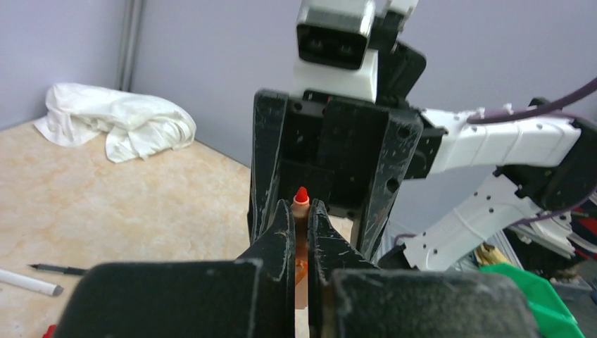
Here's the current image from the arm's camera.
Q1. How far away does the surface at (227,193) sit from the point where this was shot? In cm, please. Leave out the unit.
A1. 66.7

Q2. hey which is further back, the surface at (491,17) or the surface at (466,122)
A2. surface at (491,17)

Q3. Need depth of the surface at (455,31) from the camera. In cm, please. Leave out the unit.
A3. 60.8

